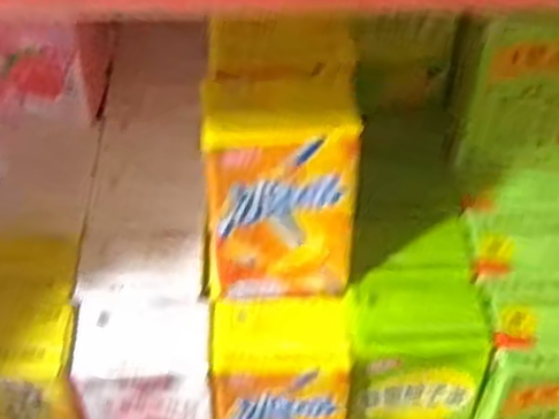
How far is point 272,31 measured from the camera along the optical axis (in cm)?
41.4

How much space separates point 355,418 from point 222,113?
188 mm

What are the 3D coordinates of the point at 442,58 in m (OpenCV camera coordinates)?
(0.088, -0.082, 0.494)

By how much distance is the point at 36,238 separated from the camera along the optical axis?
46.2 centimetres

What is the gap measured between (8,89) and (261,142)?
202 millimetres

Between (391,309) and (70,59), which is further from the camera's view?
(70,59)

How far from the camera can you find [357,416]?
18.42 inches

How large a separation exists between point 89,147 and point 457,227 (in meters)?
0.206

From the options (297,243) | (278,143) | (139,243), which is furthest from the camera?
(139,243)

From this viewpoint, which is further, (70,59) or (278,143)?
(70,59)

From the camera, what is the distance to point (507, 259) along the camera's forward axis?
1.508 ft

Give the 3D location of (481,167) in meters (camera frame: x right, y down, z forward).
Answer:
(0.109, -0.023, 0.496)

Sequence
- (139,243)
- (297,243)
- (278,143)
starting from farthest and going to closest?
(139,243), (297,243), (278,143)

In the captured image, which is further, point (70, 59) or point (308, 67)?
point (70, 59)

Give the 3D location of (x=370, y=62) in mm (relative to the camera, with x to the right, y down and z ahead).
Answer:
(49, -79, 488)

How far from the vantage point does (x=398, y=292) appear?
443mm

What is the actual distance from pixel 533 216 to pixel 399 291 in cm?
8.8

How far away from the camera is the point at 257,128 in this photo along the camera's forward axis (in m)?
0.368

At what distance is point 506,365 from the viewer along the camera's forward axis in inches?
16.67

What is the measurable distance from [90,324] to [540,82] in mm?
247

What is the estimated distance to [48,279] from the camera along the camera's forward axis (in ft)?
1.458

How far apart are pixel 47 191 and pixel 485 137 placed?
9.27 inches

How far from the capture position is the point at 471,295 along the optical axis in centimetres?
44.4
